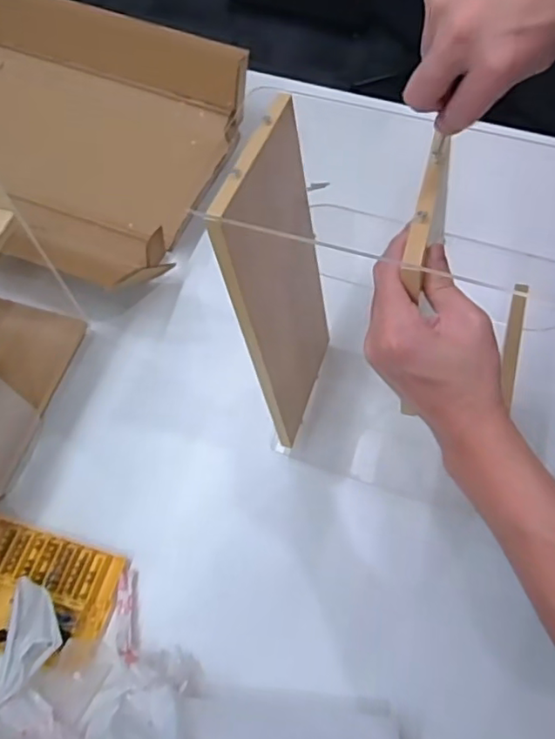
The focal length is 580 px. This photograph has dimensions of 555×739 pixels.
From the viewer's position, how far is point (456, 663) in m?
0.65

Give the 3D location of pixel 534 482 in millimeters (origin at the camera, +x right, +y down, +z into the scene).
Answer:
(156, 65, 356)

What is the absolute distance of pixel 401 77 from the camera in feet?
6.24

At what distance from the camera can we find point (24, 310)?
29.03 inches

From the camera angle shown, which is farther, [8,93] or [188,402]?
[8,93]

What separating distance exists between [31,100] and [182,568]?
2.562 ft

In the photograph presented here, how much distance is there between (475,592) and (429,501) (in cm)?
10.5

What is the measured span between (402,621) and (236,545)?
196 mm

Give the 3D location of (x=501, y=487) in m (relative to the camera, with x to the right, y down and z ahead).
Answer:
(0.134, 0.066, 0.352)

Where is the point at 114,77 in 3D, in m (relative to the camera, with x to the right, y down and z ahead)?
(-0.267, -0.484, 0.903)

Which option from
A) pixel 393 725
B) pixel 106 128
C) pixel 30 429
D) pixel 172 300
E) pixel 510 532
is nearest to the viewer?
pixel 510 532

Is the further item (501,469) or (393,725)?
(393,725)

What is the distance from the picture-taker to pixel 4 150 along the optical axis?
0.92m

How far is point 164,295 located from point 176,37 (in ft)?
1.34

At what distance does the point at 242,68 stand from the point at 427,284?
0.58m

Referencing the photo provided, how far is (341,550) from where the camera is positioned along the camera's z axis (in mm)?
692

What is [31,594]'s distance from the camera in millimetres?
625

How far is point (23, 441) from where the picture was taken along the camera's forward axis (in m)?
0.68

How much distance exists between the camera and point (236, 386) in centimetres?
74.6

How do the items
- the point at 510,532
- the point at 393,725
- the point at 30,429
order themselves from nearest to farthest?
the point at 510,532 → the point at 393,725 → the point at 30,429

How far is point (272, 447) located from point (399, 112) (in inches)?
23.06

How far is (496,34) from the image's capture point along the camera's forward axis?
0.28m

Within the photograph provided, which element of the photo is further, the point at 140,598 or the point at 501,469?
the point at 140,598
